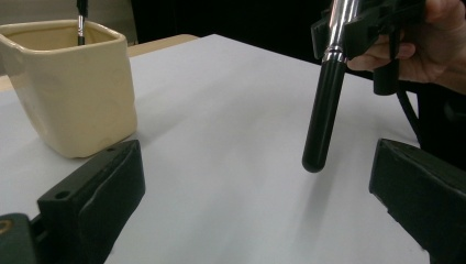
Hey, which is nearer the camera, the black handle located at (x=334, y=67) or the cup located at (x=71, y=79)? Format: JSON -> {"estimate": "black handle"}
Roughly how long would you say the black handle located at (x=334, y=67) is? Give it in centimeters. Roughly is fine. Format: JSON -> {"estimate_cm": 8}
The black handle located at (x=334, y=67) to the cup located at (x=71, y=79), how far? Give it in centimeters. Roughly is fine. Format: JSON -> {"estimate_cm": 20}
